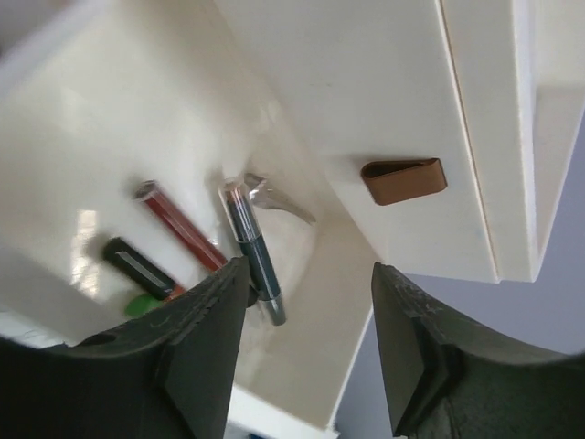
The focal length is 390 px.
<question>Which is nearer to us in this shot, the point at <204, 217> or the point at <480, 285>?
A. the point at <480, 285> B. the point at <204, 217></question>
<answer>B</answer>
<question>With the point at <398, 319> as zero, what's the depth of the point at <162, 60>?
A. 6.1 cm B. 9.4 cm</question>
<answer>B</answer>
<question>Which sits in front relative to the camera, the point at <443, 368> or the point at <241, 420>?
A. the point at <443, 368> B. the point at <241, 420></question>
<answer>A</answer>
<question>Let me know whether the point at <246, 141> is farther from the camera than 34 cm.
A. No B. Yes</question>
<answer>A</answer>
